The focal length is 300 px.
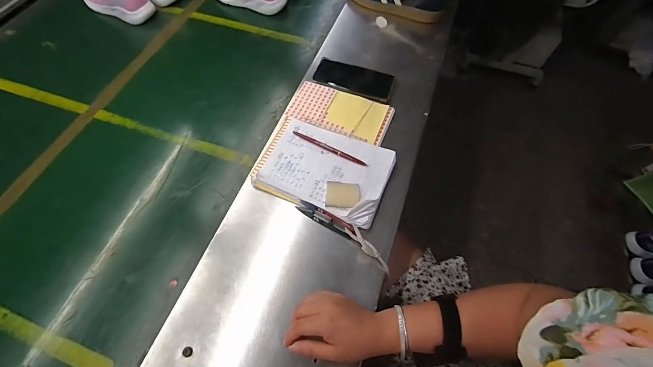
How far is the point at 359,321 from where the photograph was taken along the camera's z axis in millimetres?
367

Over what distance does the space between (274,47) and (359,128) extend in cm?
34.2

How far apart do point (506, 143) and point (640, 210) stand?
0.510 meters

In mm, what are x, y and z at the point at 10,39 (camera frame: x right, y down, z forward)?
(-754, -343, 725)

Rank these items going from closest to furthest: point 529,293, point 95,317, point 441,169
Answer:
point 529,293
point 95,317
point 441,169

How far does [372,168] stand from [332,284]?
199 millimetres

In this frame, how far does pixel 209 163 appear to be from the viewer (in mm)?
569

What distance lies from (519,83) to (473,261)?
3.148 feet

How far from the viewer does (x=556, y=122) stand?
139.4 cm

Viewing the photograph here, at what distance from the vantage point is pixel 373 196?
1.600 feet

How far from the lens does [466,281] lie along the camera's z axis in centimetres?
56.0

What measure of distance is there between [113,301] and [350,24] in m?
0.719

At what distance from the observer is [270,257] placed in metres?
0.895

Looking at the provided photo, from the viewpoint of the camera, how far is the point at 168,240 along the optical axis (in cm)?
50.8

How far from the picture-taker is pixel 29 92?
25.22 inches

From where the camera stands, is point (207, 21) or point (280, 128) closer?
point (280, 128)

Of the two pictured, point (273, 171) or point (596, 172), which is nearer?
point (273, 171)

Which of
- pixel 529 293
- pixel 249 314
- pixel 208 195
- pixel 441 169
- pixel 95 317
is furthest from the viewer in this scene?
pixel 441 169

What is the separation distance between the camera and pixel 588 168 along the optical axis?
48.97 inches

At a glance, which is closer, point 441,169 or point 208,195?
point 208,195

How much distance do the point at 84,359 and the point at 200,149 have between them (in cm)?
35.6

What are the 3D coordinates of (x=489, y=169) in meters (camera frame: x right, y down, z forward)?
(0.716, -0.060, 1.330)

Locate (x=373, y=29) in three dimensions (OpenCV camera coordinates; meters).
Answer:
(0.119, -0.387, 0.761)
